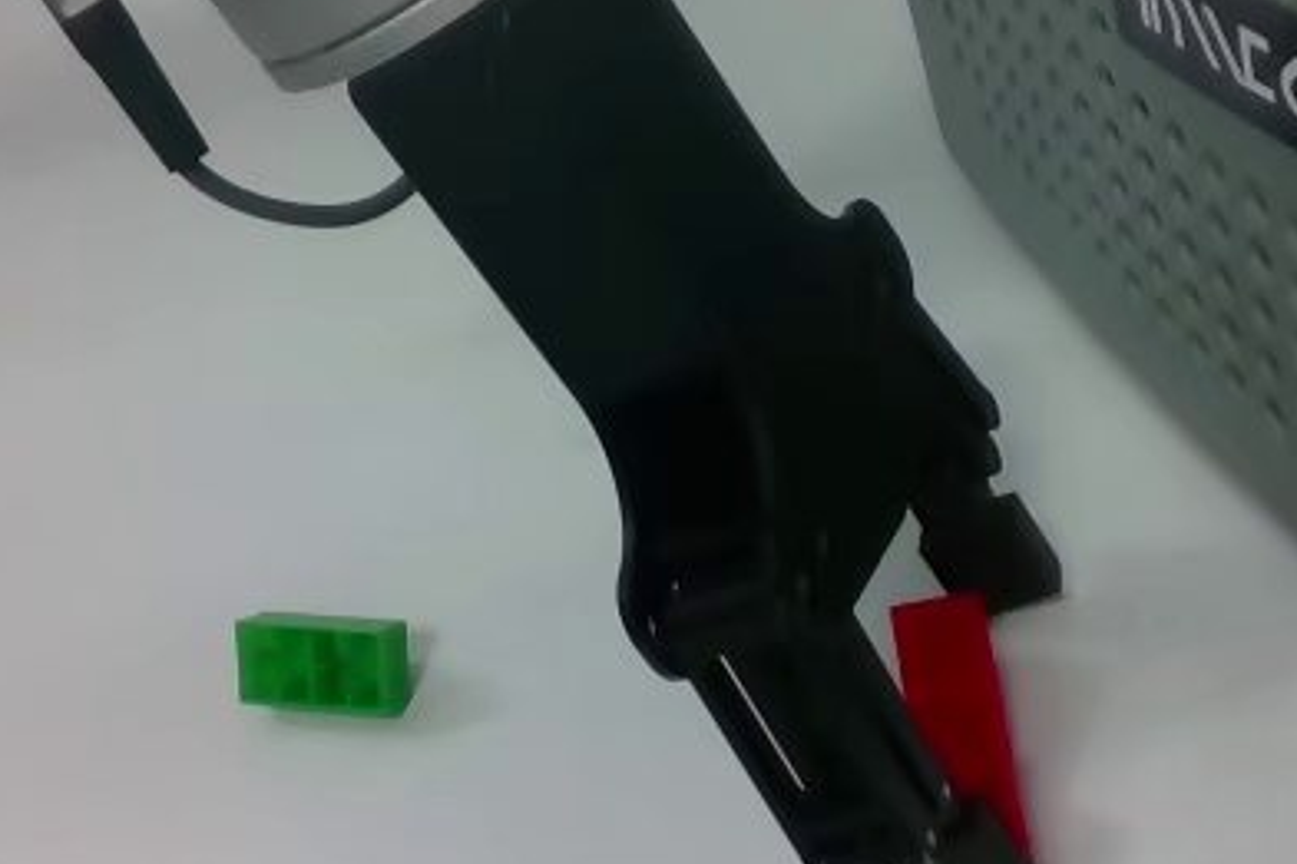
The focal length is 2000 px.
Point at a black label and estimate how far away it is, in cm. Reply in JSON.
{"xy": [1222, 38], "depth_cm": 27.4}
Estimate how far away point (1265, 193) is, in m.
0.283
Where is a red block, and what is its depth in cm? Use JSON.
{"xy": [944, 633], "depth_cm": 33.1}
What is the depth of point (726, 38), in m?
0.512
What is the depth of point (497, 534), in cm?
39.5
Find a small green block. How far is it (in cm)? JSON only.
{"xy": [296, 663], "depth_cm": 37.1}
